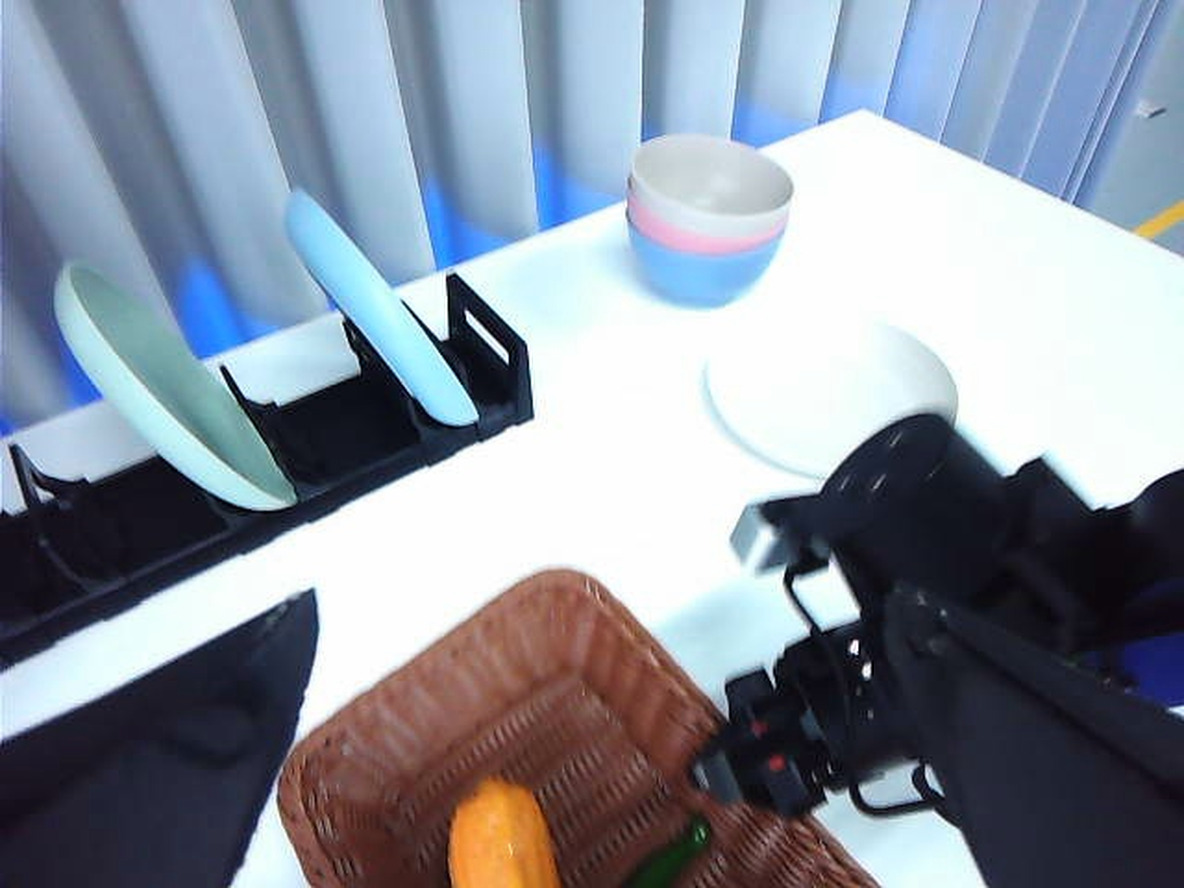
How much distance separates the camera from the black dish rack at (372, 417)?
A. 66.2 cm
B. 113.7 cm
A
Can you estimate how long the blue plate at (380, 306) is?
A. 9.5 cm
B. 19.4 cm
B
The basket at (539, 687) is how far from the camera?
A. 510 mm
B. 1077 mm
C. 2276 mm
A
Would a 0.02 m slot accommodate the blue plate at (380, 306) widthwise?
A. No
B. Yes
A
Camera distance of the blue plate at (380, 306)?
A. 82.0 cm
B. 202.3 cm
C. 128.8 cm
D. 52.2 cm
D
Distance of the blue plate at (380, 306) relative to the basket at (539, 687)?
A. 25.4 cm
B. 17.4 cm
A
